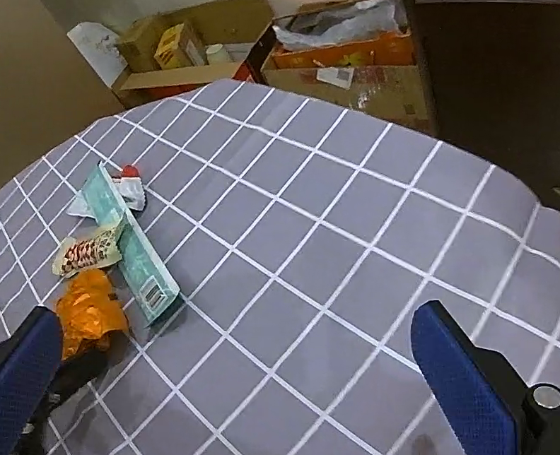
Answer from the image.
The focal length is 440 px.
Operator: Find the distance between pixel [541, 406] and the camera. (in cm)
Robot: ~7 cm
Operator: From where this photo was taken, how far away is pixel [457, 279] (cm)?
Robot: ~18 cm
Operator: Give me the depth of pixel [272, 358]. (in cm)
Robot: ~20 cm
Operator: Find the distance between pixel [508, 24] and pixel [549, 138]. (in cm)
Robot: ~23 cm
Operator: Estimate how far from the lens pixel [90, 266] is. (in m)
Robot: ~0.26 m
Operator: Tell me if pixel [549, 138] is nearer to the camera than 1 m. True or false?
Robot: true
